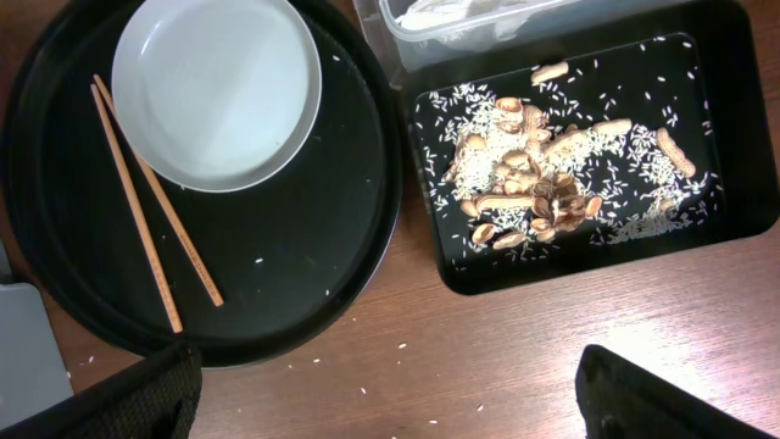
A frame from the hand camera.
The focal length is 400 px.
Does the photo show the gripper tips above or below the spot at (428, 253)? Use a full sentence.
In the photo, the gripper tips are below the spot at (428, 253).
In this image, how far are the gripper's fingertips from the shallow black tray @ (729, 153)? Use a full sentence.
The shallow black tray @ (729, 153) lies roughly 38.8cm from the fingertips.
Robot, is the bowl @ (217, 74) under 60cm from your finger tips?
yep
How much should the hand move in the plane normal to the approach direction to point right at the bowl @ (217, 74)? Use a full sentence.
In the gripper's own frame, pointing the fingers straight at the bowl @ (217, 74) calls for a shift of 15.7cm left and 4.1cm up.
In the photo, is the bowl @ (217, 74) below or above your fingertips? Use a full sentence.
The bowl @ (217, 74) appears above the fingertips in the photo.
